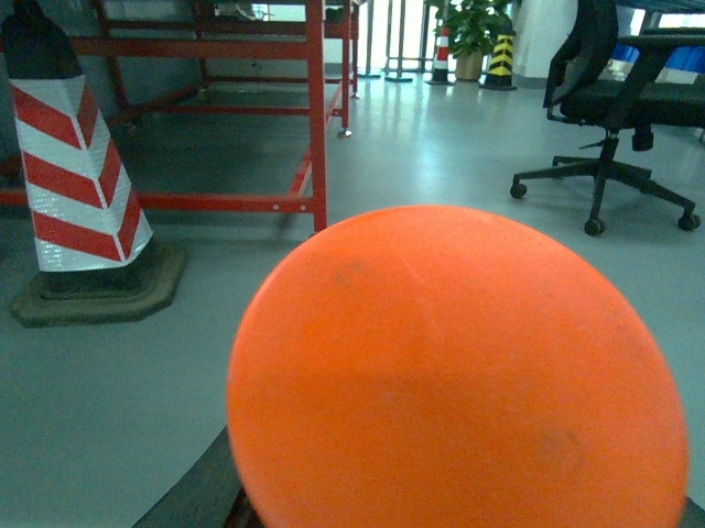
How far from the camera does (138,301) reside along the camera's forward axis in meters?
1.048

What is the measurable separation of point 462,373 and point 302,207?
128.5 centimetres

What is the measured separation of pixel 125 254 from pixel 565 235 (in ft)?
4.364

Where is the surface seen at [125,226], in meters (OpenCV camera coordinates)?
(-0.560, -0.113, 1.051)

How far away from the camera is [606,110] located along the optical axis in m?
1.411

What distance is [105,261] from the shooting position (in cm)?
102.9

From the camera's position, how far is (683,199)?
1557 millimetres

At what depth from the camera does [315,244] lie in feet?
0.256

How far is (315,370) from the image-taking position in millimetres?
65

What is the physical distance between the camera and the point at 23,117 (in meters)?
0.896

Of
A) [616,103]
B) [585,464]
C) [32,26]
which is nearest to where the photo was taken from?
[585,464]

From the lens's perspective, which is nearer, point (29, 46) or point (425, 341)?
point (425, 341)

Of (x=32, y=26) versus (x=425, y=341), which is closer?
(x=425, y=341)

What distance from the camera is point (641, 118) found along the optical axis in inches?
53.90

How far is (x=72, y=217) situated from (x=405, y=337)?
1.129 m

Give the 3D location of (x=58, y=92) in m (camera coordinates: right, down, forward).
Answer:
(-0.606, -0.365, 0.887)

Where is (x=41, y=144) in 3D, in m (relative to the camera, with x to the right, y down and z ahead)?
(-0.662, -0.269, 0.916)

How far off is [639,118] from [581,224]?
0.381 metres

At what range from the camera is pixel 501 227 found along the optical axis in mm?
80

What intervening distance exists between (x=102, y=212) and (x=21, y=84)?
11.07 inches

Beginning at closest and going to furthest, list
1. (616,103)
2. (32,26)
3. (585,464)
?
(585,464), (32,26), (616,103)

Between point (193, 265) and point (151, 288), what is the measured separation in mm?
177

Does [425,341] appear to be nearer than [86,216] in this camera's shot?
Yes
